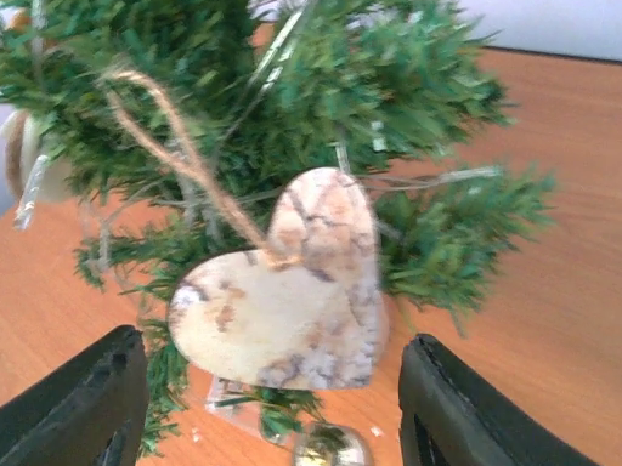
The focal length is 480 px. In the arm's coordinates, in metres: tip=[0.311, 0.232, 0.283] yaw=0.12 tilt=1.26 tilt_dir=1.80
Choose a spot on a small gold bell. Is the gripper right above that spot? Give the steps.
Small gold bell: pixel (329, 452)
Where the gripper would land: below the picture
Offset right in the picture ≈ -0.021 m
Offset up in the picture ≈ 0.014 m
Picture right, in the arm's axes = (cos(yaw), sin(yaw)) = (cos(0.12), sin(0.12)) = (0.993, 0.120)
Picture up, in the arm's axes = (-sin(yaw), cos(yaw)) = (-0.120, 0.993)
Move = offset right × picture right + offset up × picture up = -0.021 × (0.993, 0.120) + 0.014 × (-0.120, 0.993) = (-0.023, 0.011) m
Goal = tip + move = (0.311, 0.232) + (-0.023, 0.011) = (0.288, 0.243) m
Distance to move = √((-0.023)² + 0.011²) = 0.025 m
Lined up (within 0.02 m)? 0.025 ≥ 0.02, so no
